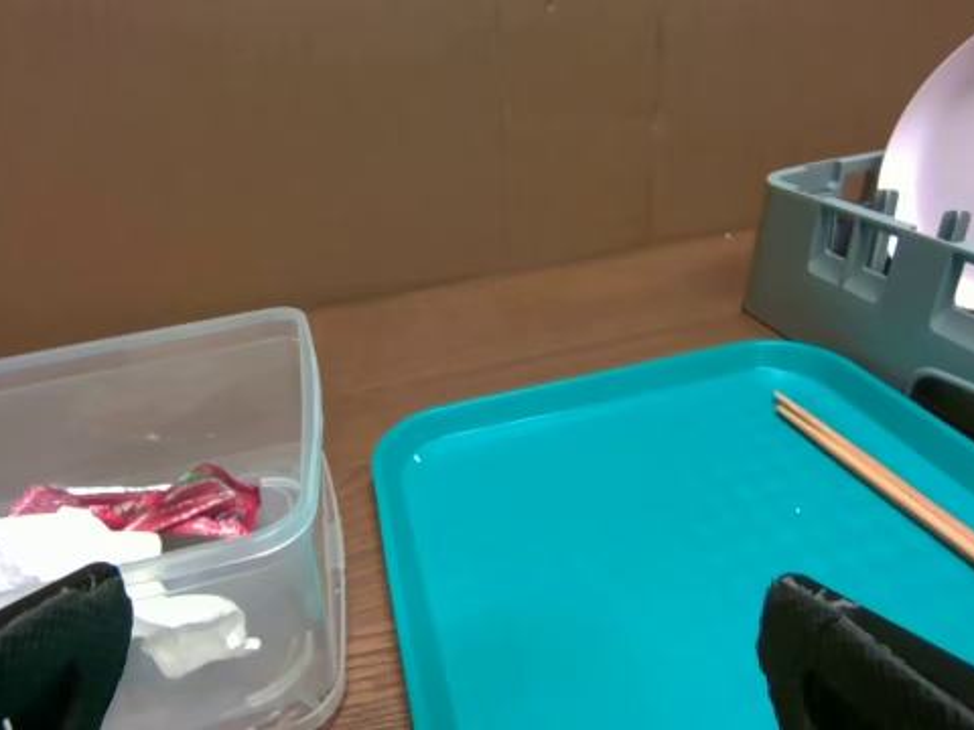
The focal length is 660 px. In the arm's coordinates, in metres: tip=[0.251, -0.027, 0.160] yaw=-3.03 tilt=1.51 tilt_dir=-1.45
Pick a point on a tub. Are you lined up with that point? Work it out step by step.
Tub: pixel (307, 408)
Going straight down, the gripper lands: below the image
Gap right in the image: about -0.063 m
Gap up in the image: about 0.155 m
Image right, in the arm's axes = (cos(yaw), sin(yaw)) = (cos(-3.03), sin(-3.03)) = (-0.994, -0.111)
Image up, in the arm's axes = (-sin(yaw), cos(yaw)) = (0.111, -0.994)
Move = gap right * image right + gap up * image up = -0.063 * (-0.994, -0.111) + 0.155 * (0.111, -0.994) = (0.080, -0.147) m
Target = tip + move = (0.251, -0.027) + (0.080, -0.147) = (0.331, -0.174) m
Length of the move = sqrt(0.080^2 + (-0.147)^2) = 0.167 m
Lined up (within 0.02 m)? 0.167 >= 0.02, so no
